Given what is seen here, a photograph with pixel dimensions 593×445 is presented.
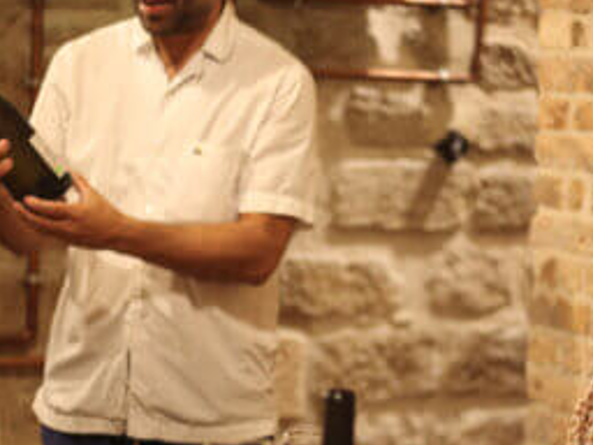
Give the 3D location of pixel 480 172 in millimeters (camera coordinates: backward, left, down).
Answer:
(-4661, -464, -125)

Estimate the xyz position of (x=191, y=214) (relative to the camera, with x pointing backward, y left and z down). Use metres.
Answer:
(-3.33, 0.19, -0.01)

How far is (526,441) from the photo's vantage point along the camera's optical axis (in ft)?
12.2

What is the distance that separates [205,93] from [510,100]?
1.50m

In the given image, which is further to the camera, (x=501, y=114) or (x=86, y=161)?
(x=501, y=114)

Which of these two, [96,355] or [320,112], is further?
[320,112]

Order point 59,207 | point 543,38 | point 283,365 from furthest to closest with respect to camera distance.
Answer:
point 283,365 → point 543,38 → point 59,207

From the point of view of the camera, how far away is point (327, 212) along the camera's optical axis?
451 cm

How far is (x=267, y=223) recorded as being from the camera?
330 cm

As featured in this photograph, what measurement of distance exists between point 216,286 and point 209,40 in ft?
1.50

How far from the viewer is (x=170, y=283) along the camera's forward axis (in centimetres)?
336

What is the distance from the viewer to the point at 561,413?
365 centimetres

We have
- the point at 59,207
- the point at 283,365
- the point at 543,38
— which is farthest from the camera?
the point at 283,365

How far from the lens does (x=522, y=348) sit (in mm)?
4725

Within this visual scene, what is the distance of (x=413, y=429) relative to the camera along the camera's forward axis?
181 inches

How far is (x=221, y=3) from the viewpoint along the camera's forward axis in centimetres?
346

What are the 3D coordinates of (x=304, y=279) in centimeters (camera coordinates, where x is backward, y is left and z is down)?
(-449, -2, 14)

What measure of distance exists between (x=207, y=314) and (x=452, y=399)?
1.45 metres

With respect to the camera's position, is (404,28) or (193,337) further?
(404,28)

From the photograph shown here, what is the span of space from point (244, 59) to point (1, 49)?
41.9 inches

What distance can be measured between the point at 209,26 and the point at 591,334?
3.07ft

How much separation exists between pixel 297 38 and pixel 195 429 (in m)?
1.45

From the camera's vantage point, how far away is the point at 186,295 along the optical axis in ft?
11.0
